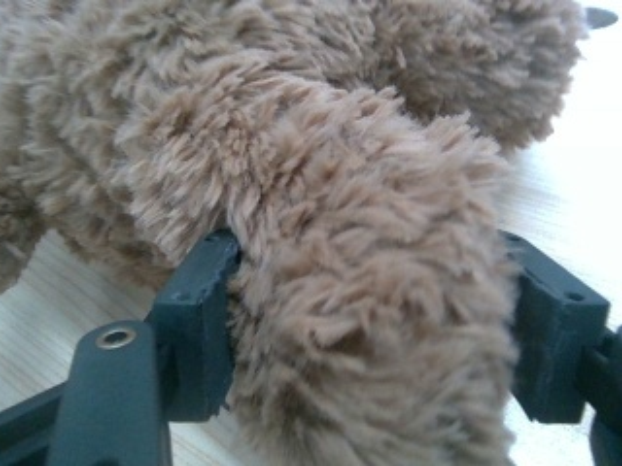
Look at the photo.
Prompt: Which is nearer to us in this shot, the spot at (x=131, y=315) or the spot at (x=348, y=232)?
a: the spot at (x=348, y=232) b: the spot at (x=131, y=315)
Response: a

Prompt: Which is nearer to us in this shot, the spot at (x=547, y=379) or the spot at (x=508, y=92)?
a: the spot at (x=547, y=379) b: the spot at (x=508, y=92)
Response: a

Prompt: Which is nearer to us in this shot, the spot at (x=556, y=74) or the spot at (x=241, y=206)?
a: the spot at (x=241, y=206) b: the spot at (x=556, y=74)
Response: a

Prompt: Please compute the straight-line distance between the spot at (x=241, y=206) and the spot at (x=508, y=92).
a: 5.0cm b: 1.1cm c: 2.3cm d: 10.6cm
Response: d

